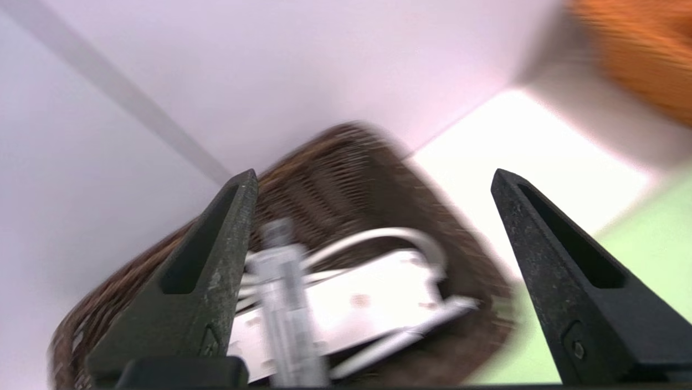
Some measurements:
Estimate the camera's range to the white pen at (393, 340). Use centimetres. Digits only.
25.2
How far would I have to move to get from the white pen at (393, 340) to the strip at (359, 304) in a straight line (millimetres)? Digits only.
33
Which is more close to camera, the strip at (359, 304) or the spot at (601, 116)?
strip at (359, 304)
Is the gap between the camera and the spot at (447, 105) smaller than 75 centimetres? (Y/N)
Y
